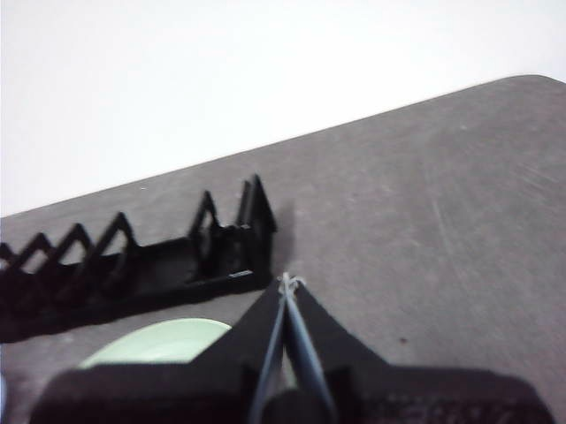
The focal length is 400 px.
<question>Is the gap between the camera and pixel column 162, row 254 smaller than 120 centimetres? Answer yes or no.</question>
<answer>Yes</answer>
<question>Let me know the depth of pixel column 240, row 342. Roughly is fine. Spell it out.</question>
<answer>Nine centimetres</answer>
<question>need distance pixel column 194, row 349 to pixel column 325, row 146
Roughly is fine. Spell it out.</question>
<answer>Forty-four centimetres</answer>
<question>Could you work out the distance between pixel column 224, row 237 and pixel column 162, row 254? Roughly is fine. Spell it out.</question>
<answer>Nine centimetres</answer>
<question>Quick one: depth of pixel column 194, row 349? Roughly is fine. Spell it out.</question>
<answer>Thirty-six centimetres</answer>
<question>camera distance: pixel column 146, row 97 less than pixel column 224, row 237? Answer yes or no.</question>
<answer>No</answer>
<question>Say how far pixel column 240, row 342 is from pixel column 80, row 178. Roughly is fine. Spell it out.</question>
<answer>Eighty-three centimetres</answer>
